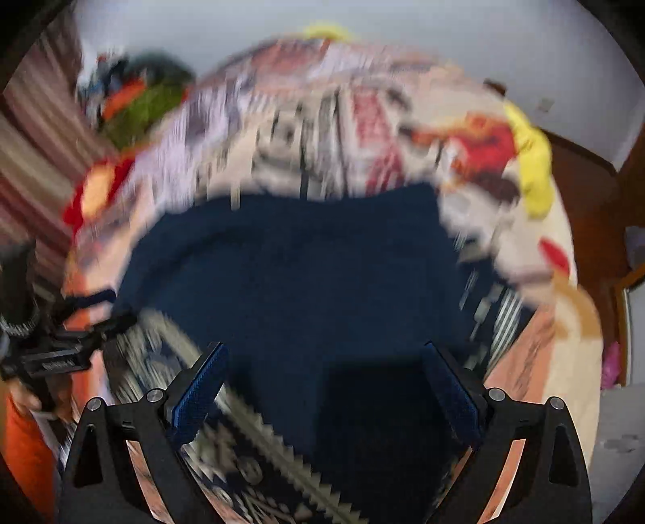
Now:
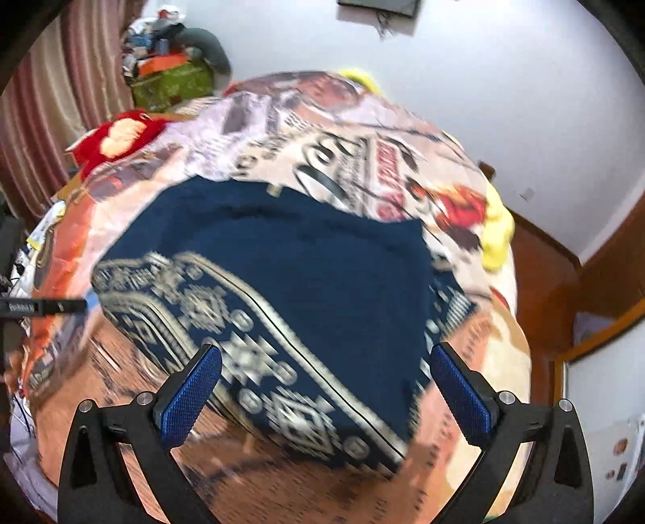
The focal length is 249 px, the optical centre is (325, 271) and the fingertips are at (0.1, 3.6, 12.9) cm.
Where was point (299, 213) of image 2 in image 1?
[267, 227]
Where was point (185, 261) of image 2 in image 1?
[149, 328]
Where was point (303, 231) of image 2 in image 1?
[276, 250]
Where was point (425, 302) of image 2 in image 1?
[458, 321]
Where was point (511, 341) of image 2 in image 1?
[581, 332]
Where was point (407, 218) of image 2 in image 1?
[410, 183]
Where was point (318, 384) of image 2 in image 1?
[295, 487]
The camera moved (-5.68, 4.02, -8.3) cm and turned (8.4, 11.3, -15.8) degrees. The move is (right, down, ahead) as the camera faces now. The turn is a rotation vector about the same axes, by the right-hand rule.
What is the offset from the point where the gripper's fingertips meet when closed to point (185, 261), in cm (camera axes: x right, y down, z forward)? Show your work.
In image 1: (149, 328)
Lens distortion: too large to triangulate
Depth ~ 20.9 cm
Right of the camera ~ -13.3 cm
Down from the camera ~ -1.0 cm
Offset = (right, down, depth) - fingertips = (-13.3, -1.0, 20.9) - (0.1, 3.6, 12.9) = (-13.4, -4.6, 8.0) cm
Between the fingers? no
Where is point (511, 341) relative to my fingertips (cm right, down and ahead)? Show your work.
In image 1: (581, 332)
Lens distortion: too large to triangulate
Depth ~ 22.5 cm
Right of the camera ~ 22.1 cm
Down from the camera ~ 8.2 cm
Offset = (right, down, depth) - fingertips = (22.1, 8.2, 22.5) - (0.1, 3.6, 12.9) = (22.0, 4.6, 9.6) cm
Between the fingers? no
